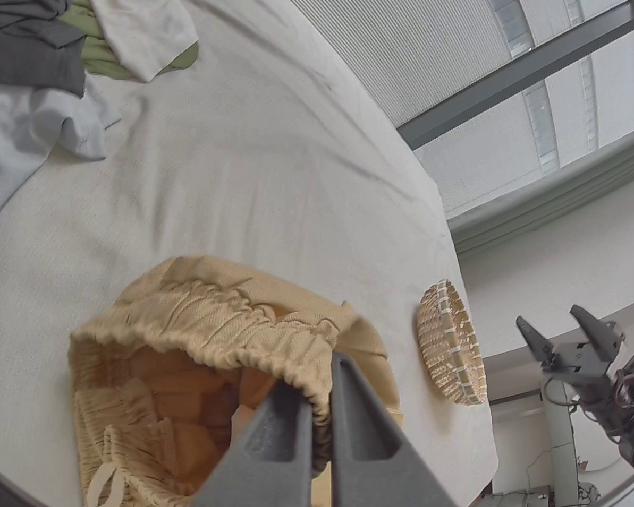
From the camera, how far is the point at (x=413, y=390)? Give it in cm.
I'd estimate 44.7 cm.
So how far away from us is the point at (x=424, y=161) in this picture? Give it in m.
Maybe 1.431 m.
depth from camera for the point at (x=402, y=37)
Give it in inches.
Its depth is about 37.6 in.
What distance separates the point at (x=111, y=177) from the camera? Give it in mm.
Approximately 189 mm.
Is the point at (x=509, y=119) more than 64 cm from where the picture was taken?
yep
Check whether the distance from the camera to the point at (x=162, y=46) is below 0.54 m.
yep
